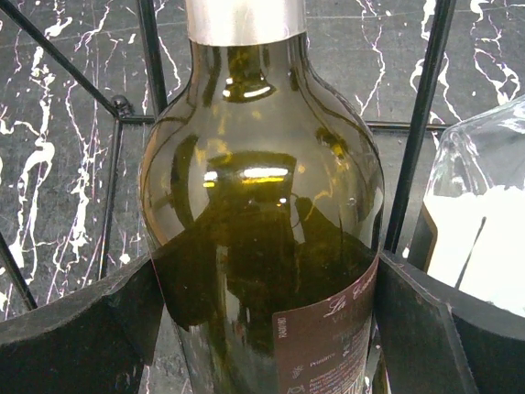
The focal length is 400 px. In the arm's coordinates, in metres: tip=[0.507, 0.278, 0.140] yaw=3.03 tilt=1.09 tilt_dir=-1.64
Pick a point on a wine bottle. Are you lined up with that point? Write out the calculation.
Wine bottle: at (262, 194)
Going straight down, the gripper lands at: (270, 258)
Error right in the image ≈ 0.004 m
Error up in the image ≈ 0.010 m
Image right, in the arm's axes = (cos(yaw), sin(yaw)) = (cos(3.03), sin(3.03)) = (-0.994, 0.111)
Image up, in the arm's axes = (-sin(yaw), cos(yaw)) = (-0.111, -0.994)
Move = error right × image right + error up × image up = 0.004 × (-0.994, 0.111) + 0.010 × (-0.111, -0.994) = (-0.005, -0.009) m
Goal = tip + move = (0.507, 0.278) + (-0.005, -0.009) = (0.502, 0.269) m
Distance to move = √((-0.005)² + (-0.009)²) = 0.010 m
Lined up (within 0.02 m)? 0.010 < 0.02, so yes
